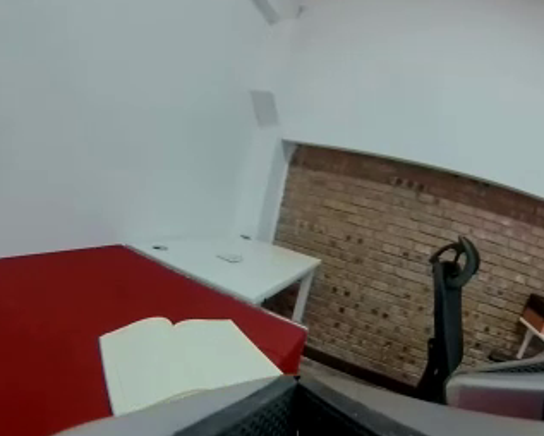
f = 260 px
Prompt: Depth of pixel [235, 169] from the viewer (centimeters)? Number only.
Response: 156.3

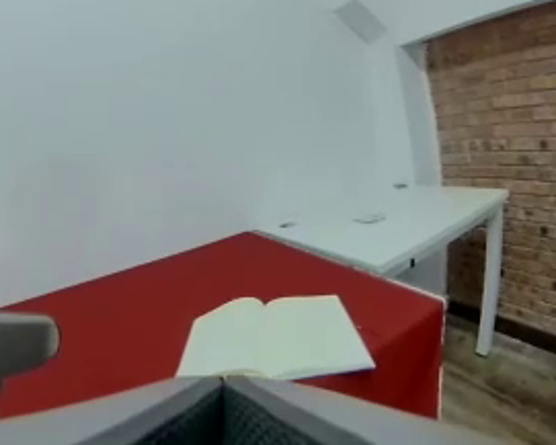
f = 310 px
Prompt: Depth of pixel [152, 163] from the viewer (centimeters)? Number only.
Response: 99.4

